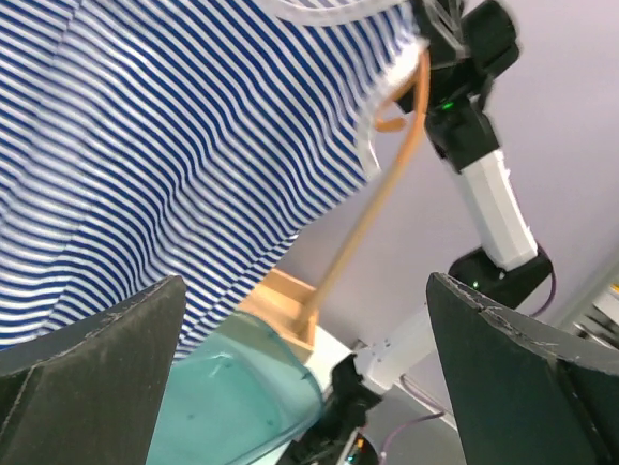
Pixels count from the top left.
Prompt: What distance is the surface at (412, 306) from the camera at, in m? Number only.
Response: 0.990

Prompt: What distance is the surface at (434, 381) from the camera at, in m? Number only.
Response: 0.986

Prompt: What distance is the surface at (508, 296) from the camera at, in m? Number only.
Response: 0.572

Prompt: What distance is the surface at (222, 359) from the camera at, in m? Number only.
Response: 0.779

